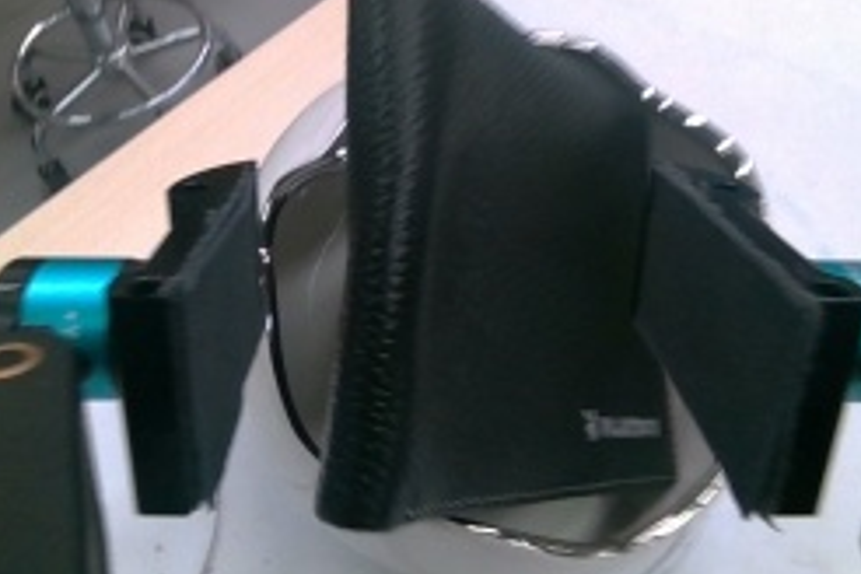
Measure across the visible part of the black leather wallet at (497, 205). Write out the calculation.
Physical size ≈ 9.7 cm
Edges: (497, 12), (497, 523)
Size in pixels = 523 − 12 = 511 px
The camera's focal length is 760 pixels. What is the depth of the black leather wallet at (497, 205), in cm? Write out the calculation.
Distance = focal length × physical size ÷ size in pixels = 760 × 9.7 ÷ 511 = 14.4 cm
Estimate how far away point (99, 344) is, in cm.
8.0
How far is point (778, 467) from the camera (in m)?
0.080
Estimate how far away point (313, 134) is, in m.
0.174
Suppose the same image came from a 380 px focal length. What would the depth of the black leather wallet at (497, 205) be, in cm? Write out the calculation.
Distance = focal length × physical size ÷ size in pixels = 380 × 9.7 ÷ 511 = 7.2 cm
